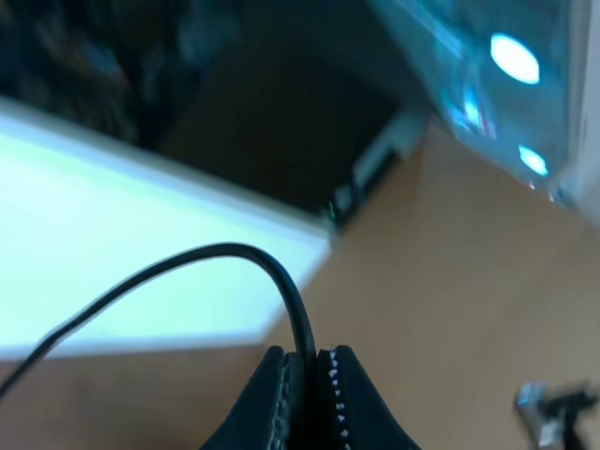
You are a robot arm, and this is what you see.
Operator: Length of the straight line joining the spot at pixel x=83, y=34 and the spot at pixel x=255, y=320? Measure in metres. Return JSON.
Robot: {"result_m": 0.770}
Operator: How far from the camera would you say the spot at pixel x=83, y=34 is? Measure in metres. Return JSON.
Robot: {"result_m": 0.649}
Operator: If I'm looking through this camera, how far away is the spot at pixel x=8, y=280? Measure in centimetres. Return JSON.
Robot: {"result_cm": 58.2}
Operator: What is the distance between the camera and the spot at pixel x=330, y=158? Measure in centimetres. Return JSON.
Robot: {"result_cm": 88.6}
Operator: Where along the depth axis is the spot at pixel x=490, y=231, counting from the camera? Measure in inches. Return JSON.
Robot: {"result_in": 34.3}
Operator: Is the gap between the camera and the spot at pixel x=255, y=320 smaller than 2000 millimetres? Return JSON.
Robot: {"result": true}
